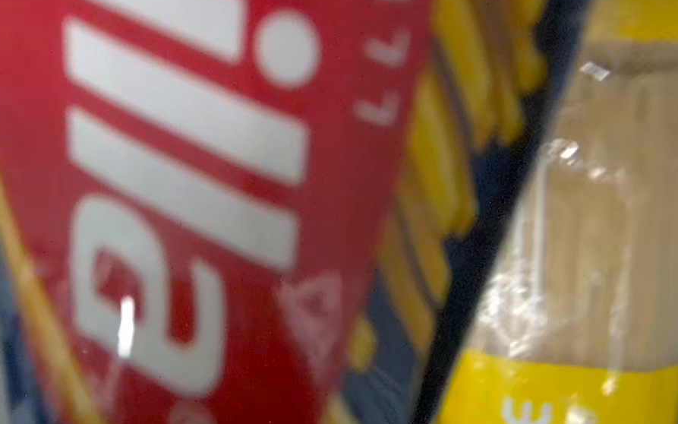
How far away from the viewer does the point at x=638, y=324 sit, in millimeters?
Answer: 203 mm
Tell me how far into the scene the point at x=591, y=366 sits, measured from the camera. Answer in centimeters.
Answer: 20.9 cm
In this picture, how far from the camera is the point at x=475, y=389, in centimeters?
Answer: 21.8 cm
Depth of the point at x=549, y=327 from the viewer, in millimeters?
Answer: 205 mm
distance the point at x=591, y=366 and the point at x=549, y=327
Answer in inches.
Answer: 0.7 in
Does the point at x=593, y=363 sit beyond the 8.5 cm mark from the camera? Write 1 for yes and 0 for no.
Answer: 1
